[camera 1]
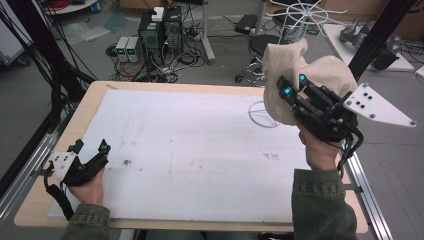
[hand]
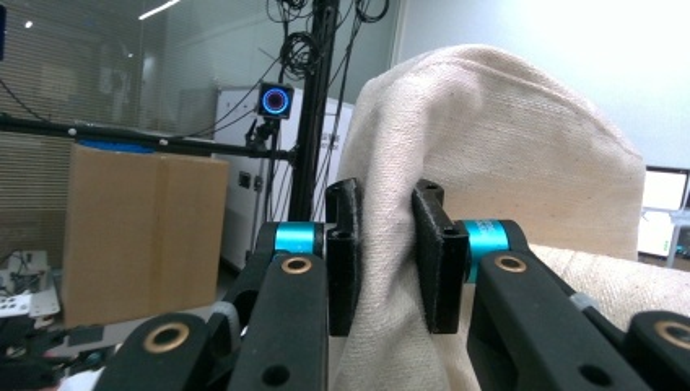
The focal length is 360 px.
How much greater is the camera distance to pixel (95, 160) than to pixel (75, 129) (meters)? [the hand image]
Approx. 0.63 m.

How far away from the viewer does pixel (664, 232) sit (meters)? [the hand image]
Approx. 1.43 m.

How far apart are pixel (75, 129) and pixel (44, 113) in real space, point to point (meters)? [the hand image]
Approx. 1.78 m.

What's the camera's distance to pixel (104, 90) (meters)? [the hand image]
Approx. 2.48 m.

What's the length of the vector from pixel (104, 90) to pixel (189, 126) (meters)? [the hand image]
Approx. 0.60 m.

